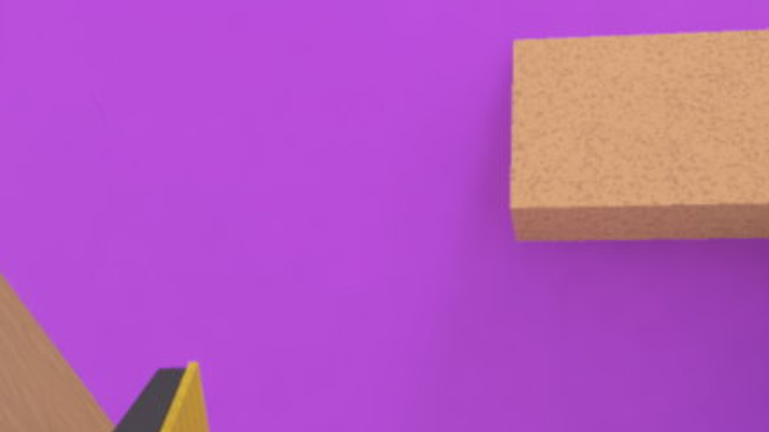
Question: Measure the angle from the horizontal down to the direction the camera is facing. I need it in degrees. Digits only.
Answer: 73

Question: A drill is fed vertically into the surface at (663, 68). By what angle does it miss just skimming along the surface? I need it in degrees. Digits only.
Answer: 58

